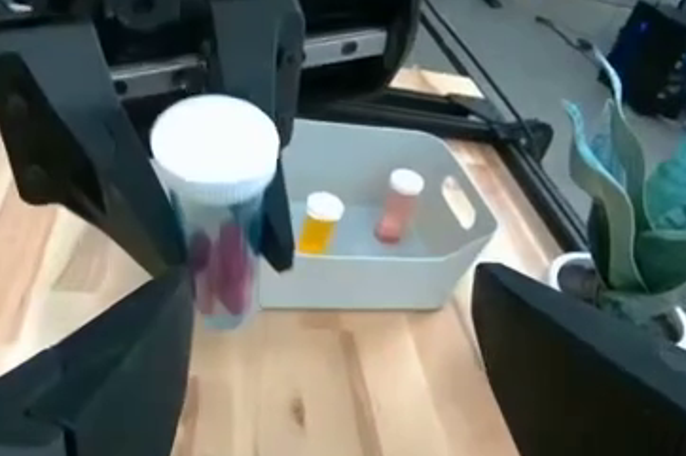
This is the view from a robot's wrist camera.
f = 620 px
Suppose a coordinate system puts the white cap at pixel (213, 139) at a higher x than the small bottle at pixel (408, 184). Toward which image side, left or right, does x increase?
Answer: left
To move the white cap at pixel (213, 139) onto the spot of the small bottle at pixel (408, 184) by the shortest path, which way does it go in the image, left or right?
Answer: right
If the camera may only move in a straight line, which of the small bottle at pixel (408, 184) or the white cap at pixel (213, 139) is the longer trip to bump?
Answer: the small bottle
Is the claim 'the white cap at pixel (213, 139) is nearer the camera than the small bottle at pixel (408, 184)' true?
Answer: yes
